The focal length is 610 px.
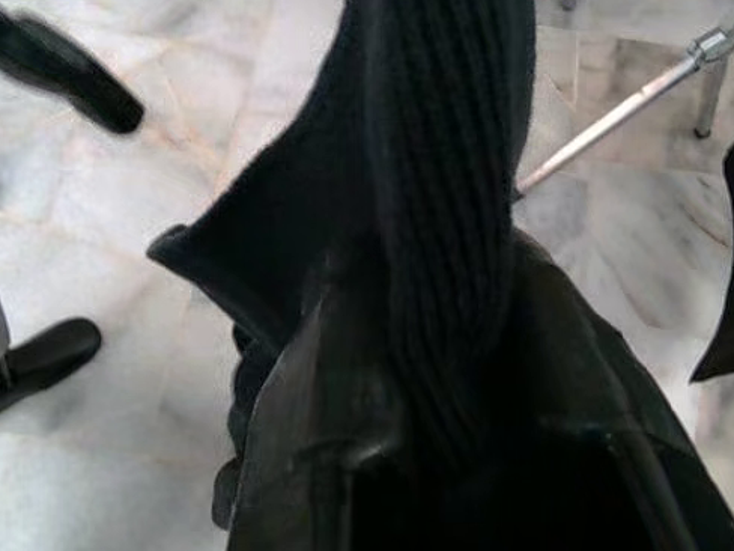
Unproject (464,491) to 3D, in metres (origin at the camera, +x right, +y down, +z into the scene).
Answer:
(0.010, 0.022, 0.063)

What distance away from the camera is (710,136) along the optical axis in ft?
3.765

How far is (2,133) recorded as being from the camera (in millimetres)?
931

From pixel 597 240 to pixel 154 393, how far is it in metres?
0.731

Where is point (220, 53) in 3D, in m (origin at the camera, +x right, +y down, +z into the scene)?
(-0.256, -0.388, 1.048)

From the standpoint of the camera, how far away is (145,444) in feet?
2.676

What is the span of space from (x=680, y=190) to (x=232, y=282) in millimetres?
1145

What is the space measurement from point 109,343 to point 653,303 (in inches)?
32.84

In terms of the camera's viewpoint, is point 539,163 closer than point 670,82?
No

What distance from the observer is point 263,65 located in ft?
3.438

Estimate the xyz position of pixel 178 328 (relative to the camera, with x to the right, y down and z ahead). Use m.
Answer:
(-0.266, 0.074, 0.873)

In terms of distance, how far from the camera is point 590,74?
3.764ft

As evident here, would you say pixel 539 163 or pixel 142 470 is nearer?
pixel 142 470

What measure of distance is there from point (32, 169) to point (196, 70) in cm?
30.7

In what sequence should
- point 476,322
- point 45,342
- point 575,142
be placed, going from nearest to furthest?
1. point 476,322
2. point 45,342
3. point 575,142

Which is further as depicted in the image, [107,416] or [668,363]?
[668,363]

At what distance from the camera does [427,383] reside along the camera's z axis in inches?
2.46

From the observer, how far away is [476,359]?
64 millimetres

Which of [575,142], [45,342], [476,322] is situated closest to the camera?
[476,322]

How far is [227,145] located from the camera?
98.8 cm

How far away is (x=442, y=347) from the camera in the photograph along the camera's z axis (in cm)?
6.3

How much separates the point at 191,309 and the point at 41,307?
0.198 meters
